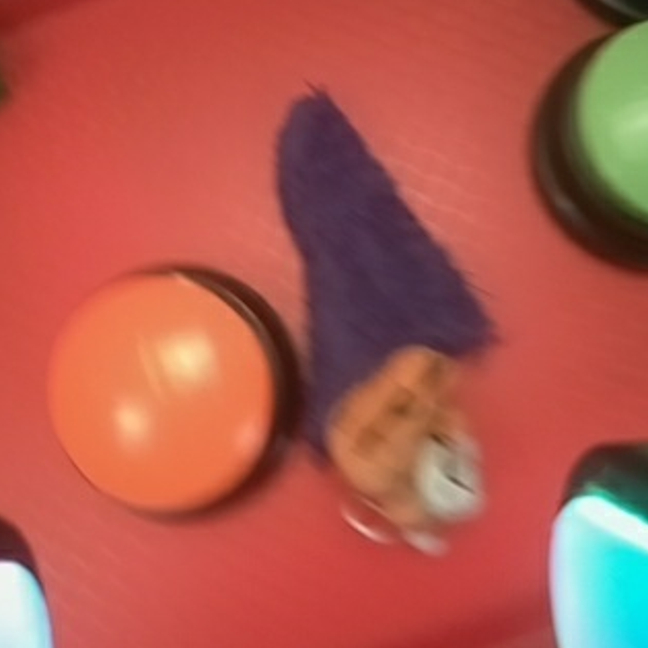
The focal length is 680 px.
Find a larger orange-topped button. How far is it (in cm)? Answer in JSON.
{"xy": [165, 369], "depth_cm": 21.5}
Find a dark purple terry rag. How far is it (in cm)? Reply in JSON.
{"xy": [385, 291], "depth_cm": 23.2}
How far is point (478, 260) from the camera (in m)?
0.247
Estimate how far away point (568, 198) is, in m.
0.231
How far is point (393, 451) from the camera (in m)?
0.197
